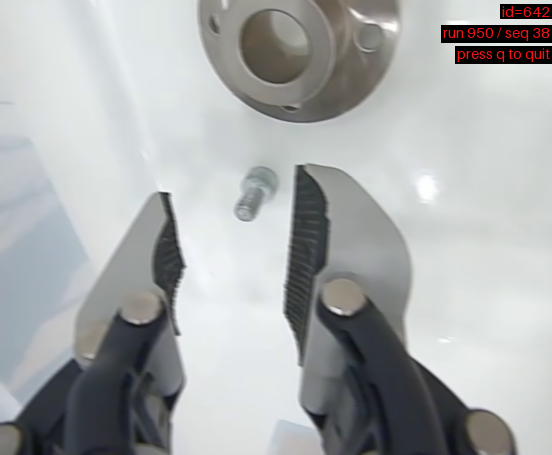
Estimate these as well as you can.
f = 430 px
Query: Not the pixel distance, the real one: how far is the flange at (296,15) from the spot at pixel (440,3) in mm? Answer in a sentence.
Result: distance from the flange at (296,15) to the spot at pixel (440,3) is roughly 40 mm
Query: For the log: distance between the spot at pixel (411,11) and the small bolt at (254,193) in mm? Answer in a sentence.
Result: The real-world distance between the spot at pixel (411,11) and the small bolt at (254,193) is approximately 77 mm.
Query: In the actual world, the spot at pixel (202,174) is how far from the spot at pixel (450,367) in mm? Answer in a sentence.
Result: The straight-line distance between the spot at pixel (202,174) and the spot at pixel (450,367) is 145 mm.
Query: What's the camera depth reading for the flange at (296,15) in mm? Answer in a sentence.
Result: In this image, the depth of the flange at (296,15) is roughly 94 mm.
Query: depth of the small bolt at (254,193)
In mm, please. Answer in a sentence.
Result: Along the camera's viewing axis, the small bolt at (254,193) is 152 mm out.
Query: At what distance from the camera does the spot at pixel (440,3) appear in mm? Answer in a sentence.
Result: The spot at pixel (440,3) sits 104 mm from the camera.
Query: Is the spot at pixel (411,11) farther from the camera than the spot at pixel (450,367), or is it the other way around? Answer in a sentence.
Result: Given the spot at pixel (411,11) and the spot at pixel (450,367), the farther one from the lens is the spot at pixel (450,367).
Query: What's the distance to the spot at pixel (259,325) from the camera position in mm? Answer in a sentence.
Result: The distance between the lens and the spot at pixel (259,325) is 226 mm.
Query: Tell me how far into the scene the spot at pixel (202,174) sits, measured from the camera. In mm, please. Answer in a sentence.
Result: The spot at pixel (202,174) has a depth from the camera of 168 mm.
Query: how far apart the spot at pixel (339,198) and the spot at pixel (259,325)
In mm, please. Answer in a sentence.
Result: The Euclidean distance from the spot at pixel (339,198) to the spot at pixel (259,325) measures 134 mm.
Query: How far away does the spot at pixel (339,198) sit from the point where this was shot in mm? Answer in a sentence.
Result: The picture puts the spot at pixel (339,198) at a depth of 108 mm.
